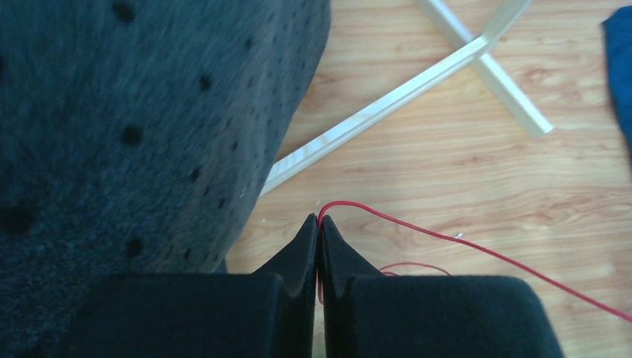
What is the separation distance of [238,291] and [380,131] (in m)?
0.381

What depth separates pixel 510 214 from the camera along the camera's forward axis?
381 millimetres

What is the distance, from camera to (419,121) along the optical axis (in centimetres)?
40.5

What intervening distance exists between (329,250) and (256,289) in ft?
0.222

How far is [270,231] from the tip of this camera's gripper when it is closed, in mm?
221

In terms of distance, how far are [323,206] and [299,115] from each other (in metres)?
0.117

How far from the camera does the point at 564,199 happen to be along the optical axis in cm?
38.9

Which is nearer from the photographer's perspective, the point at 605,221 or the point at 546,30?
the point at 605,221

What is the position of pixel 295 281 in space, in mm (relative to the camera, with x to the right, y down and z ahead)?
(-6, 24, 76)

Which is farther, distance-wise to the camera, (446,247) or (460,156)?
(460,156)

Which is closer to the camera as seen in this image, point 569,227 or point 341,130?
point 341,130

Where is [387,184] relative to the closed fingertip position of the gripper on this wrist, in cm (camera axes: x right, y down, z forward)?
(7.9, -1.6, 23.2)

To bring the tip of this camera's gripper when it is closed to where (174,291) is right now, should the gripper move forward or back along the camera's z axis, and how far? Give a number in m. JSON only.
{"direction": "back", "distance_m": 0.116}

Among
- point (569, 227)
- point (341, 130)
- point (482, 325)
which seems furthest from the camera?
point (569, 227)

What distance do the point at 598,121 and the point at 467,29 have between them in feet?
0.694

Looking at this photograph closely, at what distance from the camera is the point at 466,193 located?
1.261ft

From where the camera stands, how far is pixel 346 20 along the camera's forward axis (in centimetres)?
43.9

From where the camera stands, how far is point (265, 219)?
14.28 inches

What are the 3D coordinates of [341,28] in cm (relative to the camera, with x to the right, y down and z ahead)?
(2.7, -20.8, 43.4)

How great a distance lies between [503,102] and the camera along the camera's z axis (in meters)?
0.415

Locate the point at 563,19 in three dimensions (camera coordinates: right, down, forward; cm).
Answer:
(35.2, -23.7, 46.1)

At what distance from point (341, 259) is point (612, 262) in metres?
0.443

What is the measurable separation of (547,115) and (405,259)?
274 millimetres

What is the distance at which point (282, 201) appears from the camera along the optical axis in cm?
36.9

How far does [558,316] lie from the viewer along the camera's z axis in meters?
0.353

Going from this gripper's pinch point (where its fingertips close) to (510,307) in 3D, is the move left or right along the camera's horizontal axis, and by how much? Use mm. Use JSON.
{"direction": "right", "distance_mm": 20}

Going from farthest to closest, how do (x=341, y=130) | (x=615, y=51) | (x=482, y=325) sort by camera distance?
(x=615, y=51)
(x=341, y=130)
(x=482, y=325)
